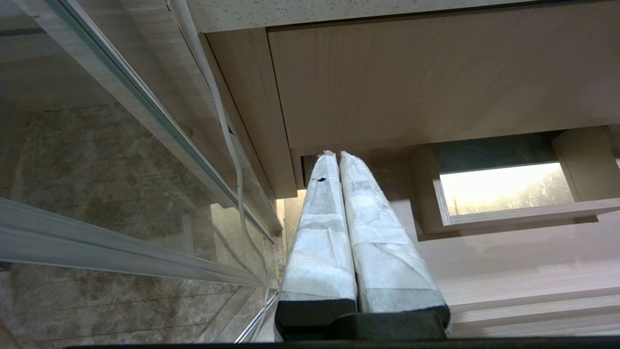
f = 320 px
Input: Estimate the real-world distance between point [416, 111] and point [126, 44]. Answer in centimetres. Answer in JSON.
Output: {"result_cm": 39.7}
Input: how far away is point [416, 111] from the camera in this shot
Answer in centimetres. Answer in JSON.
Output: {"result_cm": 48.7}
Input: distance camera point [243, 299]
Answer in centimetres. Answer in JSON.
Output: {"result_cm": 93.3}
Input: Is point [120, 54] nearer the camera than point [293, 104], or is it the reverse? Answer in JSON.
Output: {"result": "point [120, 54]"}
